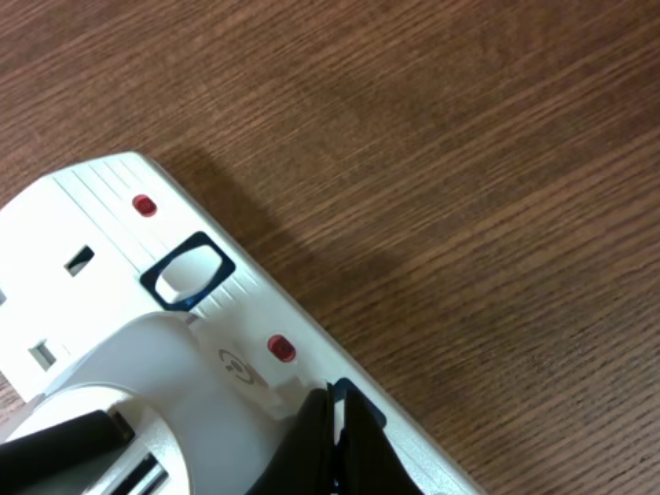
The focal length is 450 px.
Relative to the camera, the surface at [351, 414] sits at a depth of 7.8 cm.
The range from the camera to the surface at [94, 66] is 15.9 cm.
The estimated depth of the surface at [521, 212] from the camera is 13.1 cm.
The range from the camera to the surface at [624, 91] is 13.3 cm.
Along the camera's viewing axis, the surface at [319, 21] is 15.0 cm out.
